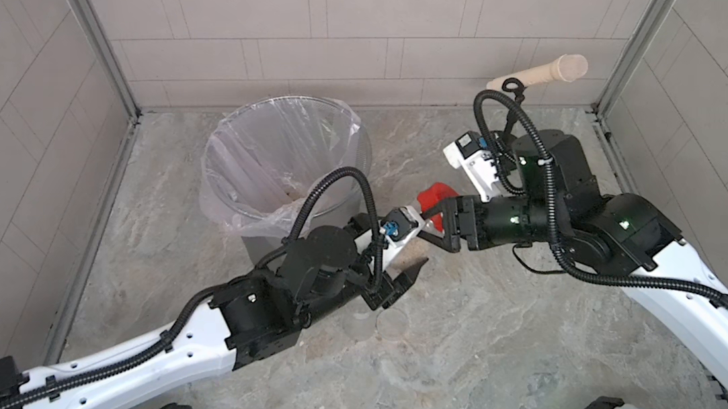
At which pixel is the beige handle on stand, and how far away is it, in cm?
(567, 68), 87.0 cm
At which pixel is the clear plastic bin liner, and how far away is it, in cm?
(261, 159), 88.9 cm
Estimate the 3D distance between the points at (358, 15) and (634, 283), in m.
0.777
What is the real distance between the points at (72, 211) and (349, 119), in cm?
59.3
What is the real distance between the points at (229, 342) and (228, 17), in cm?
76.4
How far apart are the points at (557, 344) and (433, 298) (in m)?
0.224
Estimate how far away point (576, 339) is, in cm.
87.0
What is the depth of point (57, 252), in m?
0.928
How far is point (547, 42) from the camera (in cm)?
113.2
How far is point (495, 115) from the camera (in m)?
1.222
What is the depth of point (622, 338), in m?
0.869
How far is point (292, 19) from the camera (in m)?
1.074
